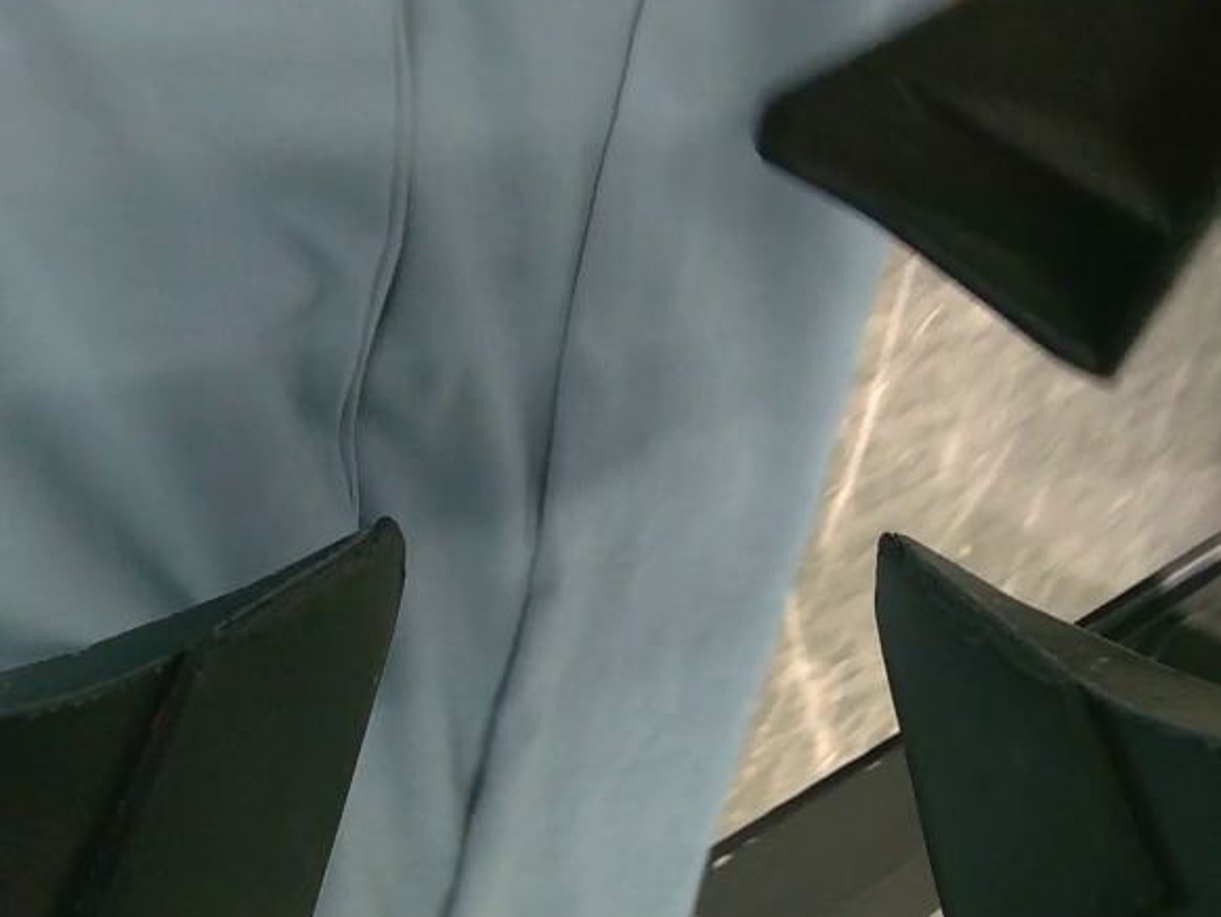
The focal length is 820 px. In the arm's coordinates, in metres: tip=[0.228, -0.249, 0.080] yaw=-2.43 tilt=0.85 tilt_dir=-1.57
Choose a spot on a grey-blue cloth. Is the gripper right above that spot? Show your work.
Grey-blue cloth: at (399, 229)
Going straight down, the gripper lands at: (483, 461)
Offset right in the image ≈ -0.018 m
Offset up in the image ≈ 0.055 m
Image right, in the arm's axes = (cos(yaw), sin(yaw)) = (cos(-2.43), sin(-2.43)) = (-0.757, -0.653)
Image up, in the arm's axes = (-sin(yaw), cos(yaw)) = (0.653, -0.757)
Move = offset right × image right + offset up × image up = -0.018 × (-0.757, -0.653) + 0.055 × (0.653, -0.757) = (0.050, -0.030) m
New position = tip + move = (0.228, -0.249) + (0.050, -0.030) = (0.278, -0.279) m
Distance to move = √(0.050² + (-0.030)²) = 0.058 m
Lined up (within 0.02 m)? 0.058 ≥ 0.02, so no
